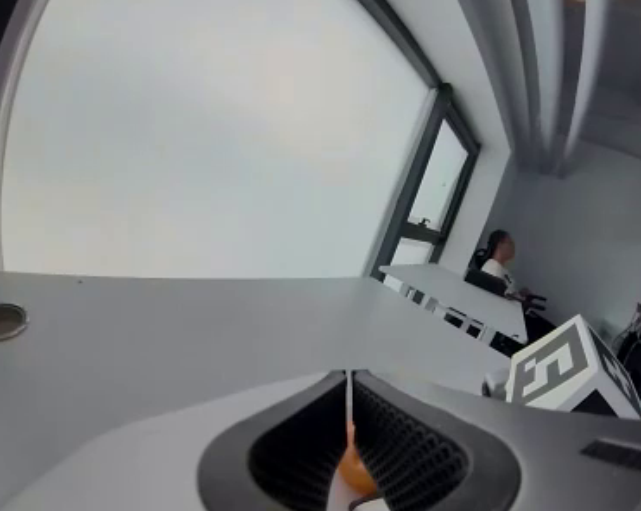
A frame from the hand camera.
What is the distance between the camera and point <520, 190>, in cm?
roughly 229.5 cm
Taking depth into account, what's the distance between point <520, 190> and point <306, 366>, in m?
roughly 3.053 m
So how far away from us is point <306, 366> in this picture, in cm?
roughly 32.4 cm
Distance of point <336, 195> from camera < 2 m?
yes
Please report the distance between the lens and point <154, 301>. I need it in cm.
roughly 34.1 cm
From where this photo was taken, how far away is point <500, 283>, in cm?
roughly 119.9 cm
